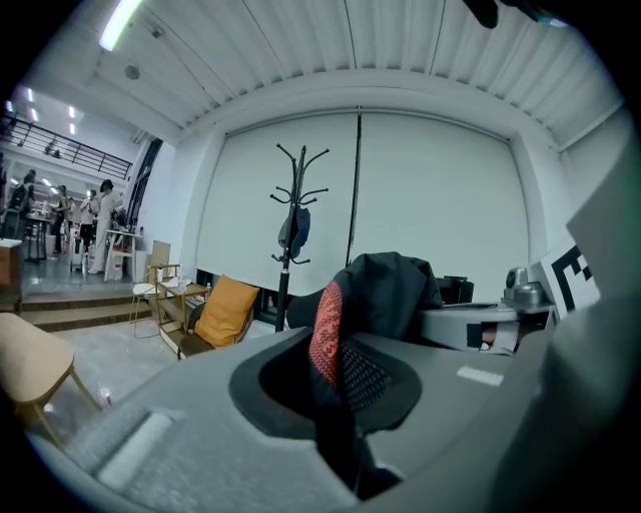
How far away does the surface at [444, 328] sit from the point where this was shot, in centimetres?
9.9 centimetres
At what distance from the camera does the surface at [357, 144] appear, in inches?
45.1 inches
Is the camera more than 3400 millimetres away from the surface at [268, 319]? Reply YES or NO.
NO
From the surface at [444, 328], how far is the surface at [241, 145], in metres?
2.210 metres
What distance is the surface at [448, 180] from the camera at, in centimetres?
94.0 centimetres
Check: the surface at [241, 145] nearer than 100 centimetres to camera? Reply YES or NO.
NO
